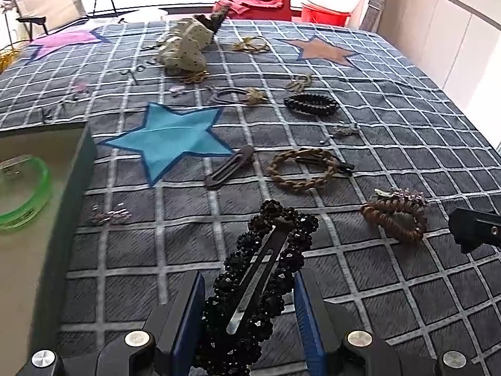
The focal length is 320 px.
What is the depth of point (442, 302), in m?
0.202
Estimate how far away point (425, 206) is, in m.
0.268
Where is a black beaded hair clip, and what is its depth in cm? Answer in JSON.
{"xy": [238, 315], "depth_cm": 10.9}
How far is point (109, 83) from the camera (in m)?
0.366
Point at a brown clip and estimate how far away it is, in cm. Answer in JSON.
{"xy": [241, 157], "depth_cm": 28.1}
